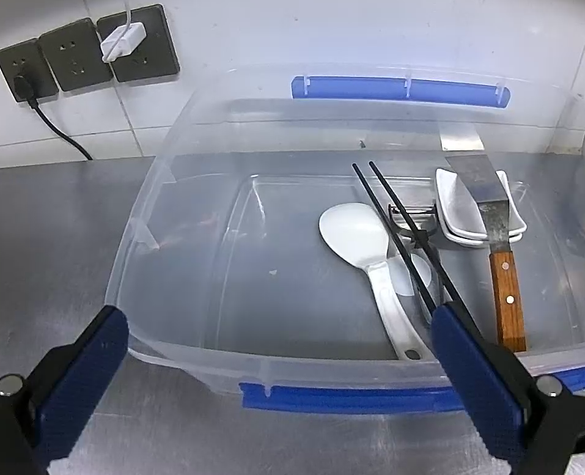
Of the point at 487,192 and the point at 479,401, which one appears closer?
the point at 479,401

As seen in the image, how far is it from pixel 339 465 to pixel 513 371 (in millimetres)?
228

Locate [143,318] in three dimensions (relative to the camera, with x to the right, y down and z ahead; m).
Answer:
(-0.091, 0.052, 0.217)

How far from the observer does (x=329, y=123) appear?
42.4 cm

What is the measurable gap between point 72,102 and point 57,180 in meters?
0.129

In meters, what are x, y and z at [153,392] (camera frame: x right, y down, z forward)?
(-0.119, 0.137, 0.294)

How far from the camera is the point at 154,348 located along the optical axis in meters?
0.179

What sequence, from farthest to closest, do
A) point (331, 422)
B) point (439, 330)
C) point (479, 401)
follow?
point (331, 422) > point (439, 330) > point (479, 401)

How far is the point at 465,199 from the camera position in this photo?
0.347 m

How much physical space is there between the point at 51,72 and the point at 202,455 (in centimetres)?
46.2

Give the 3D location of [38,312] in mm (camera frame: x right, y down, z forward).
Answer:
(-279, 89, 346)

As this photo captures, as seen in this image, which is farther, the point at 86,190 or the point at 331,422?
the point at 86,190

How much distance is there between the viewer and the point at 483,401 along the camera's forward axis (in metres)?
0.079

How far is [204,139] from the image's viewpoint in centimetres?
34.9

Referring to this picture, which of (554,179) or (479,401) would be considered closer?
(479,401)

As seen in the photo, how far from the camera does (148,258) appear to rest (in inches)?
9.22

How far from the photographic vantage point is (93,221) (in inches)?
16.79

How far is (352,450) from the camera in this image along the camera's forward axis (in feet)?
0.846

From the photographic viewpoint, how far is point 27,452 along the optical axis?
4.9cm

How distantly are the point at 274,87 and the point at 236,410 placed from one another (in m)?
0.327

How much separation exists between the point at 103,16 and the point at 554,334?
22.72 inches

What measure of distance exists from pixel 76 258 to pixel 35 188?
190 mm

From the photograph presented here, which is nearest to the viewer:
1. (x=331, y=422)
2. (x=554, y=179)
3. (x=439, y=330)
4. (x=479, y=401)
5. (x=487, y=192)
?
(x=479, y=401)
